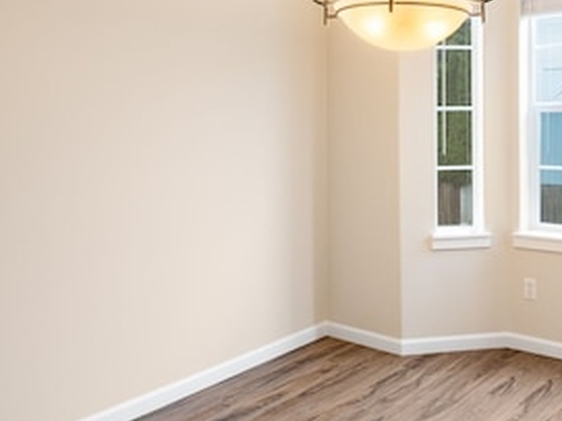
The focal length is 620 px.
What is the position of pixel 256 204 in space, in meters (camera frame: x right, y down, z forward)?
(-0.12, -0.05, 3.77)

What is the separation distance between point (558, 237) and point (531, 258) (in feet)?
0.73

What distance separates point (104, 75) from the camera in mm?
3064

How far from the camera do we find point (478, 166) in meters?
3.70

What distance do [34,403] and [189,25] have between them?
1.85m

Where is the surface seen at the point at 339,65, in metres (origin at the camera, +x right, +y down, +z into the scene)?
(0.38, -0.94, 3.97)

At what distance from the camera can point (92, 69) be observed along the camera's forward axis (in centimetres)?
302

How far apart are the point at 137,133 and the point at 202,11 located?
75 centimetres

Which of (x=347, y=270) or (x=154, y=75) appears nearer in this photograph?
(x=154, y=75)

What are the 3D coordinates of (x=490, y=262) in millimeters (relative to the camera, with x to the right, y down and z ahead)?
(1289, 325, 3743)

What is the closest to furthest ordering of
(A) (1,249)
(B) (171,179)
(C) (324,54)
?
(A) (1,249) → (B) (171,179) → (C) (324,54)

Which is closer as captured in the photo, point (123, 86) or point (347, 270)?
point (123, 86)

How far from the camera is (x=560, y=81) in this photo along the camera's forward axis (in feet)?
11.3

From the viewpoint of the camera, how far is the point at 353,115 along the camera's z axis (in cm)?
394

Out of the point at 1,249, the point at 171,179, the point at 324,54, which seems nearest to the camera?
the point at 1,249

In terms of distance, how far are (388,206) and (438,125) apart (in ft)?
1.93

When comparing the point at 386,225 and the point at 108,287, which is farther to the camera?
the point at 386,225

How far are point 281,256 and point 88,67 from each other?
1.58 metres

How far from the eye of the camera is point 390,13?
1.83 meters

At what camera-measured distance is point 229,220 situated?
3.65 m

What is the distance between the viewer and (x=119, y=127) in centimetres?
314

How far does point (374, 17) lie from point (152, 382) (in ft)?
7.44

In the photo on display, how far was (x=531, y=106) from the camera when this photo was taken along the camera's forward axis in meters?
3.54
